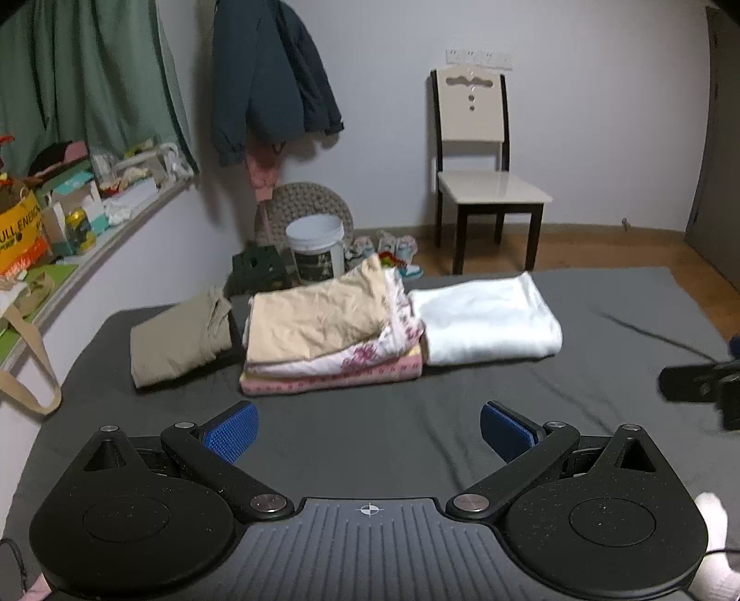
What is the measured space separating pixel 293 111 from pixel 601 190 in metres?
1.711

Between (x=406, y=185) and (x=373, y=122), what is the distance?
367mm

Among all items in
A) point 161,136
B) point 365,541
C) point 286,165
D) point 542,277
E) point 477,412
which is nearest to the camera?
point 365,541

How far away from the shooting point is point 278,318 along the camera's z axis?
0.502 m

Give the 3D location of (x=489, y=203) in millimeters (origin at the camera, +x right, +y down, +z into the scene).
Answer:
(457, -452, 1183)

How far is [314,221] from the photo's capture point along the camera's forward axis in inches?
58.27

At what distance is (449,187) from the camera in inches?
50.86

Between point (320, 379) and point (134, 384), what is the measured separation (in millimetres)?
359

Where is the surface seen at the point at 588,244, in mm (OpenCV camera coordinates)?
(1288, -467, 1686)

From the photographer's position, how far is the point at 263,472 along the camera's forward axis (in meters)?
0.404

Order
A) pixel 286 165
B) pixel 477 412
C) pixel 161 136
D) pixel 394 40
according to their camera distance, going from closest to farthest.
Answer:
pixel 477 412 → pixel 161 136 → pixel 394 40 → pixel 286 165

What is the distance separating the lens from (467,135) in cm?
136.6

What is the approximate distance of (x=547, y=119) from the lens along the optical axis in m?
1.356

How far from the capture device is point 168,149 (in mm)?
958

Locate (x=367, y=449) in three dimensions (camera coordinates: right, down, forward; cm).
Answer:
(0.1, 15.9, 42.5)

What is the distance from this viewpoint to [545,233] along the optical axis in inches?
69.96

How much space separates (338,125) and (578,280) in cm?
119.3

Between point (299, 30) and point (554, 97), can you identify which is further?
point (554, 97)

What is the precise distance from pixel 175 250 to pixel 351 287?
87.5 cm

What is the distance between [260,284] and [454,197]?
0.798 meters

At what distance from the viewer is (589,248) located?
1.646m

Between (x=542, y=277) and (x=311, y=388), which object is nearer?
(x=311, y=388)

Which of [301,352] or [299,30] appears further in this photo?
[299,30]
